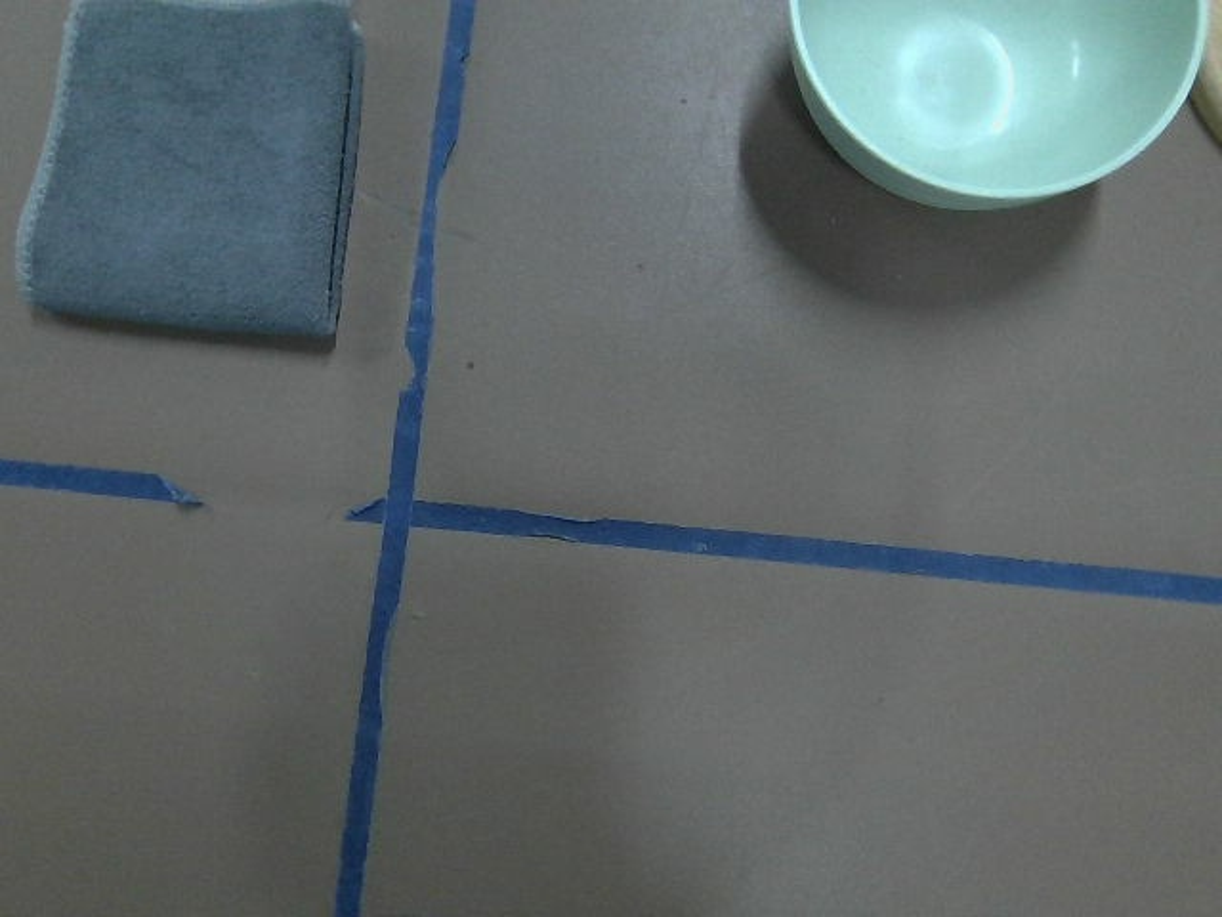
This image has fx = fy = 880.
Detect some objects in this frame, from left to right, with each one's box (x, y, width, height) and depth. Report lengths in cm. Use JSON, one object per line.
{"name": "blue tape", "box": [0, 458, 202, 48], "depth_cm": 33.0}
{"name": "gray folded cloth", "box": [17, 0, 346, 336], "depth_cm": 32.8}
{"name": "blue tape", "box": [336, 0, 141, 917], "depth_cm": 33.0}
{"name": "blue tape", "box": [348, 501, 874, 103], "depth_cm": 32.6}
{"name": "mint green bowl", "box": [790, 0, 419, 210], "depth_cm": 33.3}

